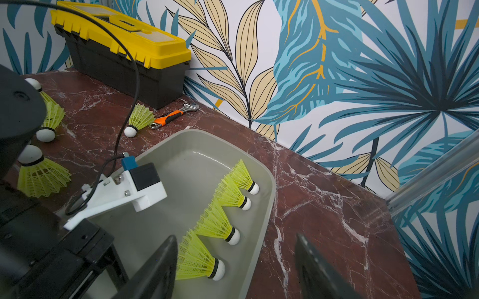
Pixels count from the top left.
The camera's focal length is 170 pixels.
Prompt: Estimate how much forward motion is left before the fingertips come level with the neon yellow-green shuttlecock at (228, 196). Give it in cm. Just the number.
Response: 19.1

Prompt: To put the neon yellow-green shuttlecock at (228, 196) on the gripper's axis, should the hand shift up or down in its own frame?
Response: down

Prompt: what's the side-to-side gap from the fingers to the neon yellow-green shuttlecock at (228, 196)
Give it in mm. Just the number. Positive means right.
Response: -16

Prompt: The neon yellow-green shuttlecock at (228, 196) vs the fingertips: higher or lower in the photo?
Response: higher

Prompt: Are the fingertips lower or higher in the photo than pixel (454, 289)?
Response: higher

